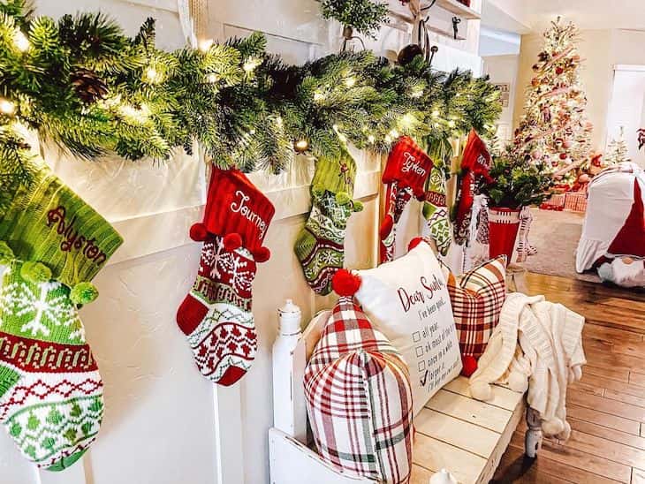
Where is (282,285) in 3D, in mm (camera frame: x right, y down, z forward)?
(-106, 115, 1311)

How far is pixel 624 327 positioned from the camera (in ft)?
11.3

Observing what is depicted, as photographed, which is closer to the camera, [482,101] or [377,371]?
[377,371]

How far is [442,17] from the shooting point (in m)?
2.05

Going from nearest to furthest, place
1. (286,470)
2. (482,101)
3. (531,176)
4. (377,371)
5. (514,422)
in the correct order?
(377,371) → (286,470) → (514,422) → (482,101) → (531,176)

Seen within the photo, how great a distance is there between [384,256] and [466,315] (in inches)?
13.6

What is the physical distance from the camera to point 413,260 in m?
1.52

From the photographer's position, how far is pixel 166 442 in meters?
1.03

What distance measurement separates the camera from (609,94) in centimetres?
726

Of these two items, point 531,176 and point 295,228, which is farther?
point 531,176

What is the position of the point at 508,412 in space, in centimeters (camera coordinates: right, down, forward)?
(57, 52, 151)

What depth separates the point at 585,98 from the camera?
6.64 meters

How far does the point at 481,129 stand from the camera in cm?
220

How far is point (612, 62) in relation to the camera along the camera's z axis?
7160 millimetres

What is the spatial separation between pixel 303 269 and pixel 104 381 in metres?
0.61

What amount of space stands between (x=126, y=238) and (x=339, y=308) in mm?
597

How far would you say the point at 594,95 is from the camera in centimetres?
733

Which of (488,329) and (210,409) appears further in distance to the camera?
(488,329)

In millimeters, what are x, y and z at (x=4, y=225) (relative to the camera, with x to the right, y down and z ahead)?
(-431, -22, 676)

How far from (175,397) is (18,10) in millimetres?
751

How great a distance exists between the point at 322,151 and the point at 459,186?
49.3 inches

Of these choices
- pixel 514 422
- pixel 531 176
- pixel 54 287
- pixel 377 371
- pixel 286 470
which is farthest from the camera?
pixel 531 176

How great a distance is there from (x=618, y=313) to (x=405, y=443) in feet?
10.7
